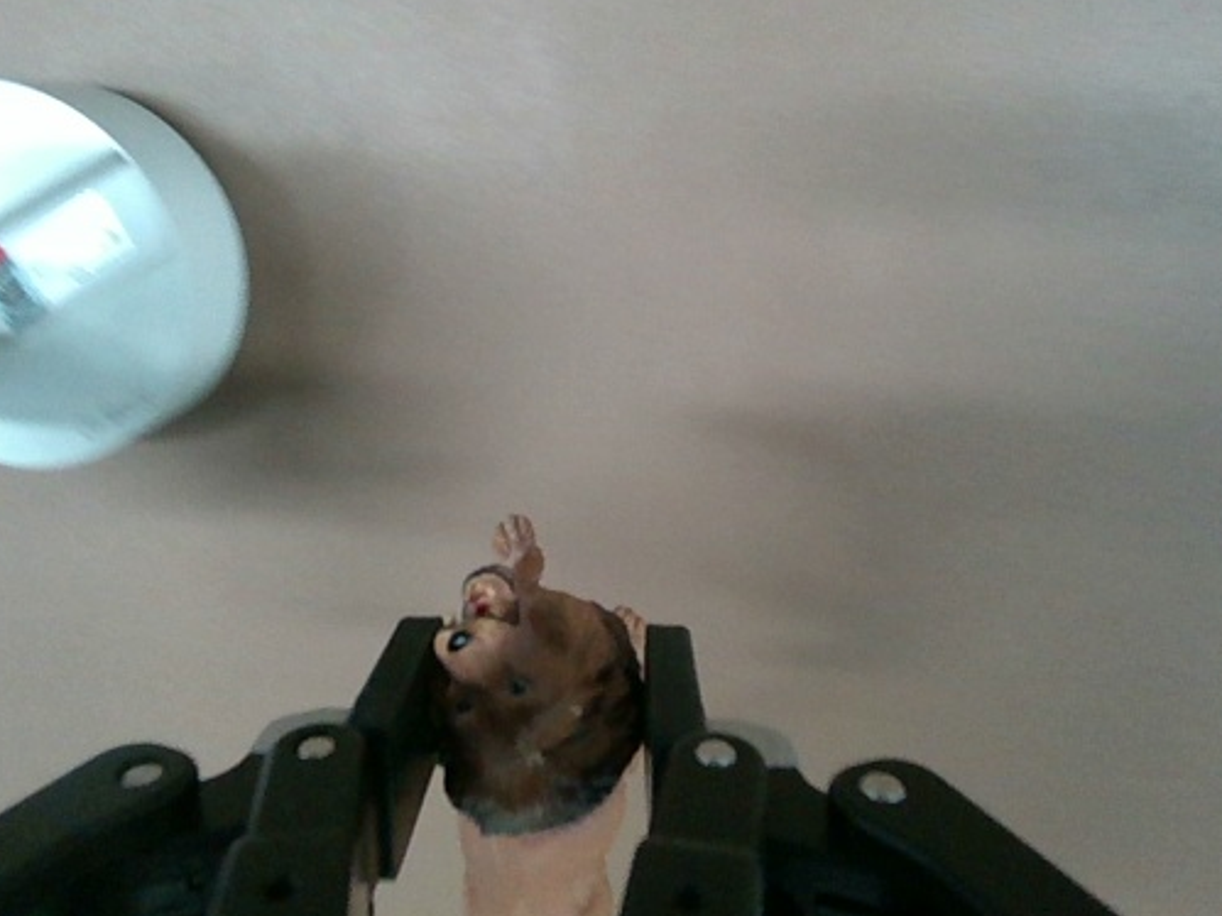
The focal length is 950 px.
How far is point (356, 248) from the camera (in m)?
0.299
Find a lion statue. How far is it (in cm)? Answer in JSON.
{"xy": [532, 687], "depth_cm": 12.8}
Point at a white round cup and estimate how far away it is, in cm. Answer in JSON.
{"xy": [30, 275], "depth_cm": 27.8}
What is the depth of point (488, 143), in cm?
28.7
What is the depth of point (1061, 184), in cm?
27.2
